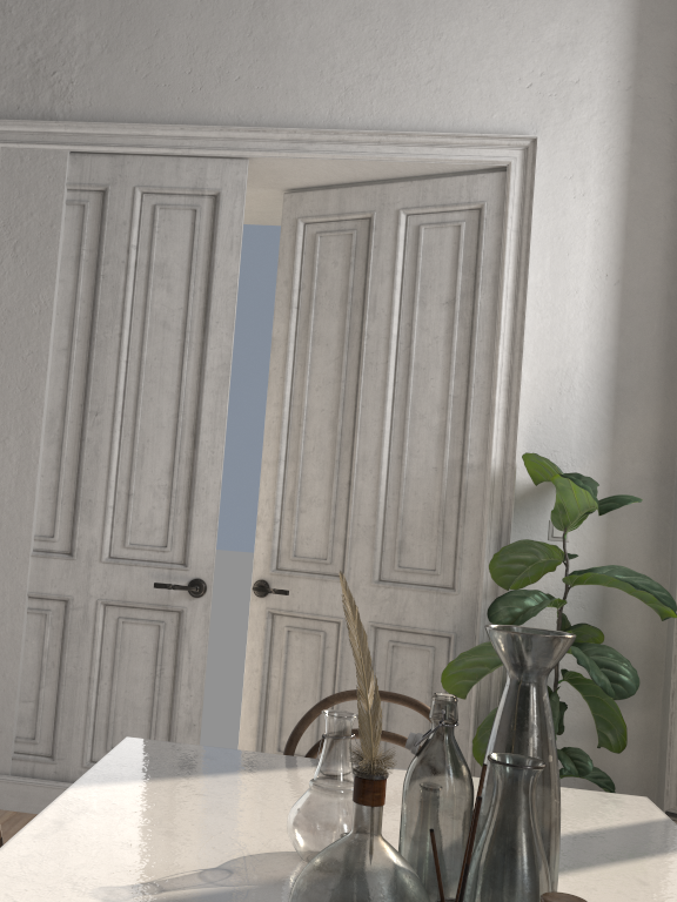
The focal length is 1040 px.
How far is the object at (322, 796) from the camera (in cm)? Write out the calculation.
Edge pixels: (323, 711), (320, 851)
Real size ≈ 21.0 cm
Apparent size = √((323 - 320)² + (851 - 711)²) = 140 px
Distance = focal length · real size / apparent size = 1040 · 21.0 / 140 = 156.0 cm
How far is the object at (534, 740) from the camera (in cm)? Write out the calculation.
Edge pixels: (569, 632), (553, 889)
Real size ≈ 33.7 cm
Apparent size = √((569 - 553)² + (889 - 632)²) = 257 px
Distance = focal length · real size / apparent size = 1040 · 33.7 / 257 = 136.4 cm
